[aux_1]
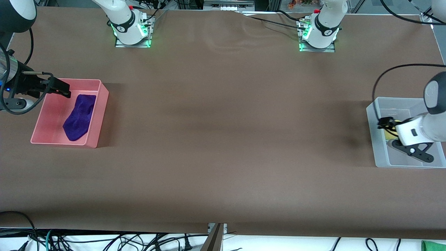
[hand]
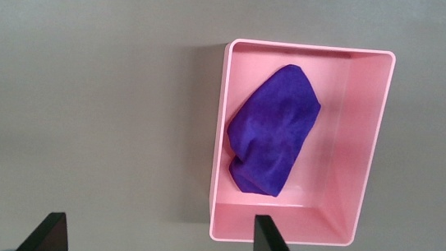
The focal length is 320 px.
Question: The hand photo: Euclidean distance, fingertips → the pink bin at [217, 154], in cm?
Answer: 35.2 centimeters.

